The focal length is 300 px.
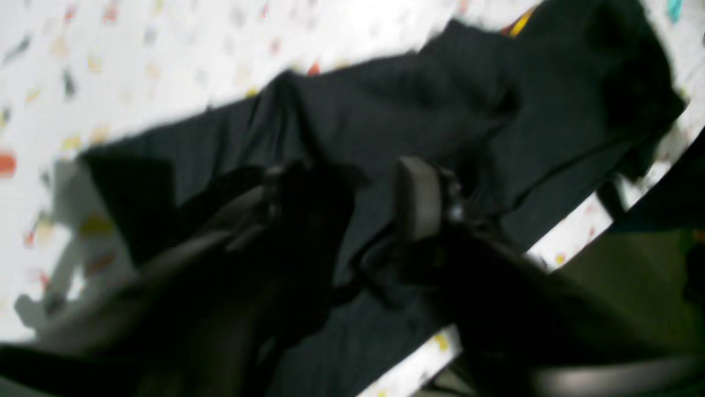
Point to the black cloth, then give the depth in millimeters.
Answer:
(352,192), 161 millimeters

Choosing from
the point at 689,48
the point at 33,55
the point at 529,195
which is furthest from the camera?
the point at 689,48

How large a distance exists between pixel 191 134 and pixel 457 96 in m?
0.159

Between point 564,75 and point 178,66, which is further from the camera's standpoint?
point 564,75

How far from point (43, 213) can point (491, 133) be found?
24.3 cm

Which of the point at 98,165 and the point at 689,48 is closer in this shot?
the point at 98,165

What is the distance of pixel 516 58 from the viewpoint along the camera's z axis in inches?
8.63

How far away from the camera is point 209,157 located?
15.1 centimetres

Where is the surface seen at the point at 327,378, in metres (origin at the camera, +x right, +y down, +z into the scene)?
(-0.016, 0.095, 0.161)

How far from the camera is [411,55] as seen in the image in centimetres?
19.4

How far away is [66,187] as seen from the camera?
0.448 feet

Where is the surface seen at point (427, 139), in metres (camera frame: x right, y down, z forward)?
(0.042, -0.038, 0.181)

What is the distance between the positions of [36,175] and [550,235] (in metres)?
0.292

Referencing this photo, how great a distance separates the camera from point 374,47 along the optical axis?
0.191 meters

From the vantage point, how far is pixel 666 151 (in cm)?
26.7

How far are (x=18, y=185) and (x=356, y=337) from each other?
17.3 centimetres

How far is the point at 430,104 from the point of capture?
0.186 m

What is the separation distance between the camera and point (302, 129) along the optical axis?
160mm
